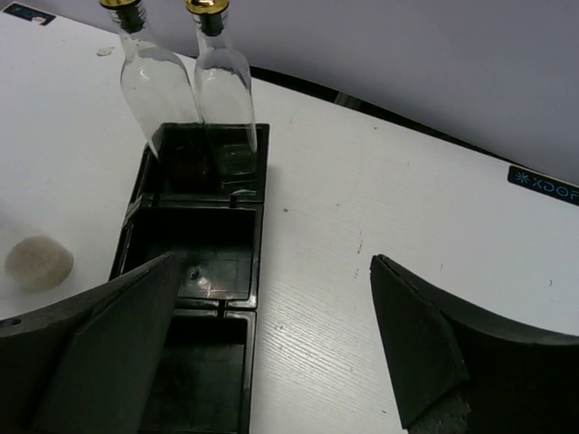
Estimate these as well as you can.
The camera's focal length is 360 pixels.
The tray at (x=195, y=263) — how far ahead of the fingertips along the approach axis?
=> 0.160 m forward.
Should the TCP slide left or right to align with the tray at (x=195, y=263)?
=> Left, I think.
